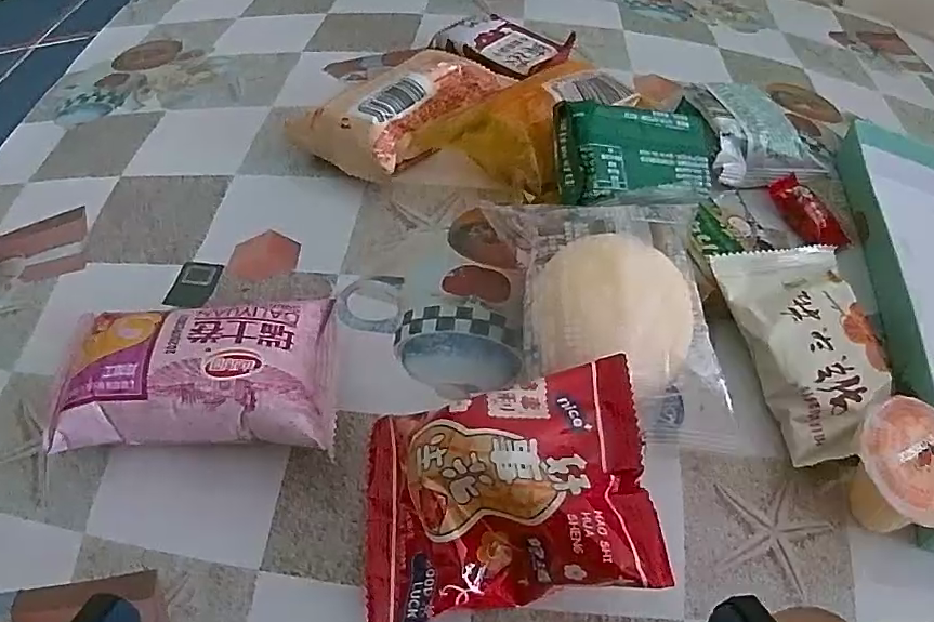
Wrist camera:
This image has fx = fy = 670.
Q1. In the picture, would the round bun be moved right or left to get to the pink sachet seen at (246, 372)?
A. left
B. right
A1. A

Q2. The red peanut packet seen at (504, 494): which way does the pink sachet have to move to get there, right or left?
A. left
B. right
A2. B

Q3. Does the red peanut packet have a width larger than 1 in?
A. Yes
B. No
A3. A

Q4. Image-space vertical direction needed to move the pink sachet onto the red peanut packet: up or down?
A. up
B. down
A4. B

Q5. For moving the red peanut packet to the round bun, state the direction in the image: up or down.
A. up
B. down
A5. A

